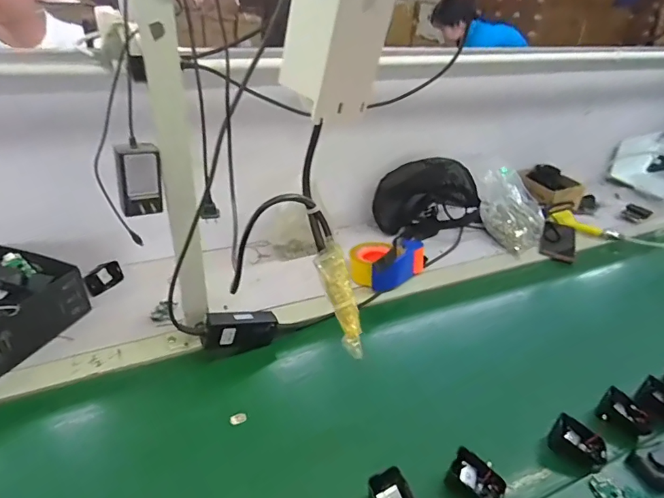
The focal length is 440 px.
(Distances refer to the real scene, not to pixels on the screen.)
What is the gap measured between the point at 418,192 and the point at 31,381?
839 mm

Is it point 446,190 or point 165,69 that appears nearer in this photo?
point 165,69

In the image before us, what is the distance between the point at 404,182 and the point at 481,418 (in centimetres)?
82.9

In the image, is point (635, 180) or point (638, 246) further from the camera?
point (635, 180)

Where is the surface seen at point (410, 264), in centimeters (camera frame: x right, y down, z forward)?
(15.9, 3.1, 88.6)

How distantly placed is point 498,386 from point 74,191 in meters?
1.275

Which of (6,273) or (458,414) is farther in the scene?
(458,414)

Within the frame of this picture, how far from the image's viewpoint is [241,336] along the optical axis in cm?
68.6

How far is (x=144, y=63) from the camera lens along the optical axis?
0.492 meters

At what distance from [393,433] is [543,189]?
2.701 feet

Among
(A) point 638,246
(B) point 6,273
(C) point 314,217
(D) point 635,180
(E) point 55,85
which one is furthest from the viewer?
(D) point 635,180

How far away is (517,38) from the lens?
2.347 m

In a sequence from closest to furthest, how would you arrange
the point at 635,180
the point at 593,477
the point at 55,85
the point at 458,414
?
the point at 593,477
the point at 55,85
the point at 458,414
the point at 635,180

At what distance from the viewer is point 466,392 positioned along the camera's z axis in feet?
4.475

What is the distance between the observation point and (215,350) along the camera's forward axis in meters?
0.677

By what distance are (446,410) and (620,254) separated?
2.168 feet

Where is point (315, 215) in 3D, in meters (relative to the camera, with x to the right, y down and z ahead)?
(-0.010, -0.020, 0.264)

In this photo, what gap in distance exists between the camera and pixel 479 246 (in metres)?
1.045

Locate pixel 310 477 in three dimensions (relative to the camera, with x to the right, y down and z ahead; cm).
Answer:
(-4.7, 49.3, 94.7)

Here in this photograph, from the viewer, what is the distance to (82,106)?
0.842 meters

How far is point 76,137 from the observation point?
86.2 cm

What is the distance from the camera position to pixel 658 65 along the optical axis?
1.201 metres

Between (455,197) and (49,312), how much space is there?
2.817ft
